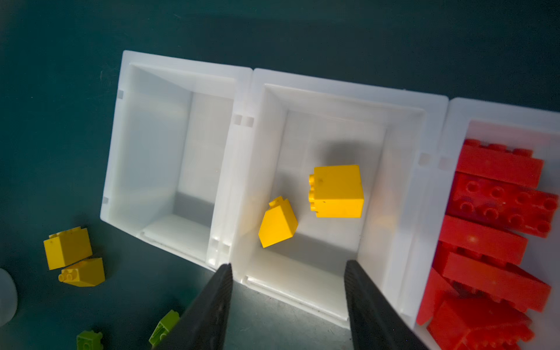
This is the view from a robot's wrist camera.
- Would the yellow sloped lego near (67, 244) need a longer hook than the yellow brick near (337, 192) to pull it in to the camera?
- yes
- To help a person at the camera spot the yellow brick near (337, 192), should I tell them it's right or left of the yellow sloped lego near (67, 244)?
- right
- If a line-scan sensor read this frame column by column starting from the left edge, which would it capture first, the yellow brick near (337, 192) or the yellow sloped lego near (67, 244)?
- the yellow sloped lego
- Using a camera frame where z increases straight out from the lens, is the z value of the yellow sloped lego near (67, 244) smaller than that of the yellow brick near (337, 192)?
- no
